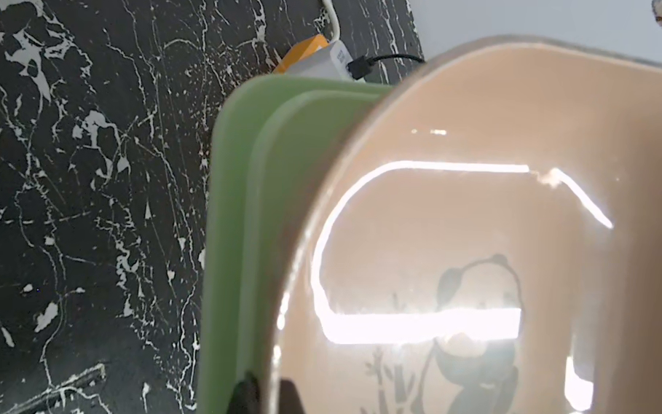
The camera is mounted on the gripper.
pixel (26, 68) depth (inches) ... 9.7
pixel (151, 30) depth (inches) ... 12.7
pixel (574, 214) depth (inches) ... 6.4
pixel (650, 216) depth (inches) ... 6.6
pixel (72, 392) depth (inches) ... 10.0
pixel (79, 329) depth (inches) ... 10.3
